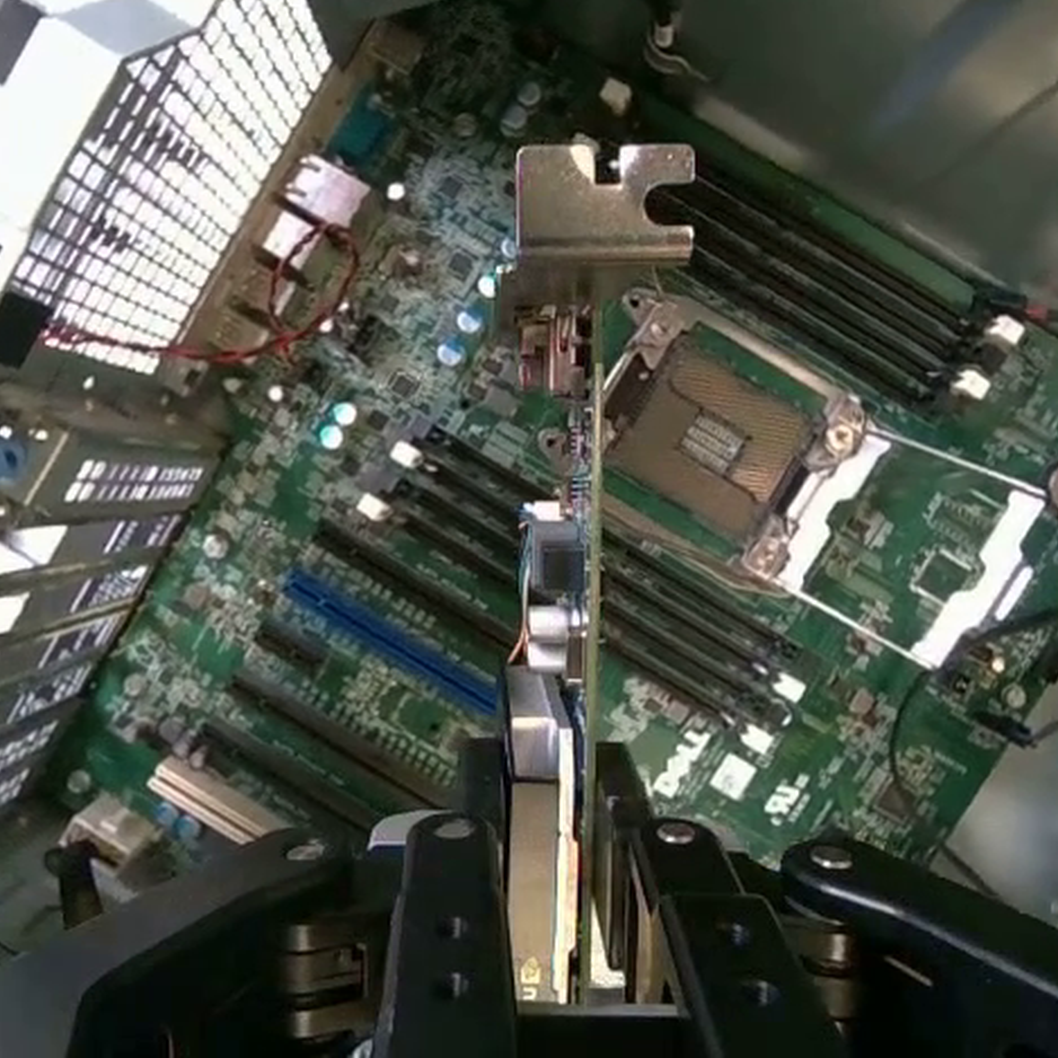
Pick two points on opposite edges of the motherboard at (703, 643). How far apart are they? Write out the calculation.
Actual size ≈ 29.4 cm
Edges: (226, 374), (973, 795)
Apparent size = √((973 − 226)² + (795 − 374)²) = 857 px
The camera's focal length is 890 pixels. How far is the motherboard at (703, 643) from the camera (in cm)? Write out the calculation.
Distance from the camera = focal length × actual size / apparent size = 890 × 29.4 / 857 = 30.5 cm
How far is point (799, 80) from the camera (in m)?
0.252
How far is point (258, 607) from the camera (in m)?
0.314
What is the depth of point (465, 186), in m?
0.303
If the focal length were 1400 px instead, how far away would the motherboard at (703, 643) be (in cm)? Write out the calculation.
Distance from the camera = focal length × actual size / apparent size = 1400 × 29.4 / 857 = 48.0 cm
